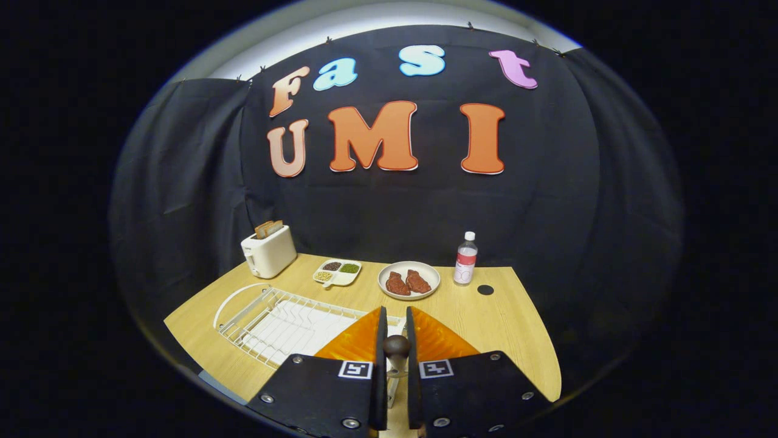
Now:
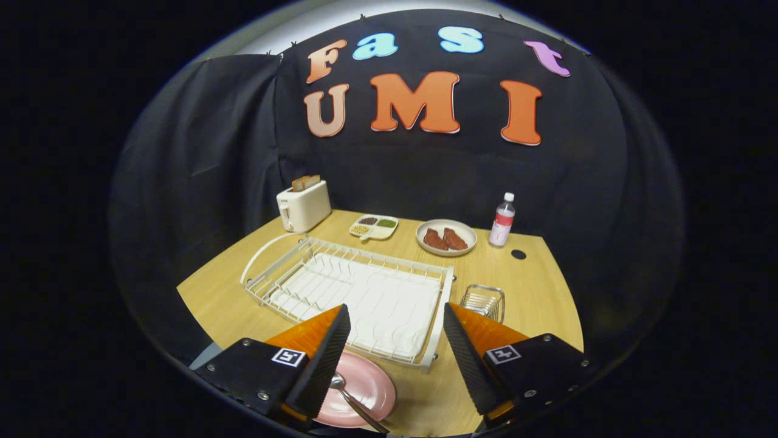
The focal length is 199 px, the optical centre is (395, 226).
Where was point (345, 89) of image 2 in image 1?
[305, 125]
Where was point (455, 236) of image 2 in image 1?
[418, 278]
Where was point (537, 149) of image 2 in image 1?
[499, 177]
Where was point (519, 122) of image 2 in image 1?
[480, 150]
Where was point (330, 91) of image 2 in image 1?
[291, 127]
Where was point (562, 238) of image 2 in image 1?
[532, 266]
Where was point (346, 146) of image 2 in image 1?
[307, 187]
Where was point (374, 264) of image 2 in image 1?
[334, 313]
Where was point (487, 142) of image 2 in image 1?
[446, 176]
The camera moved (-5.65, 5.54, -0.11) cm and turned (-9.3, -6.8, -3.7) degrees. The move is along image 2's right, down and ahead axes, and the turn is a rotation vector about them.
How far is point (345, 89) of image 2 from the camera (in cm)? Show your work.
Match in image 1: (305, 125)
Lens distortion: too large to triangulate
Depth ≈ 63.8 cm
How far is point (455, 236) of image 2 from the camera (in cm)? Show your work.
Match in image 1: (418, 278)
Lens distortion: too large to triangulate
Depth ≈ 61.8 cm
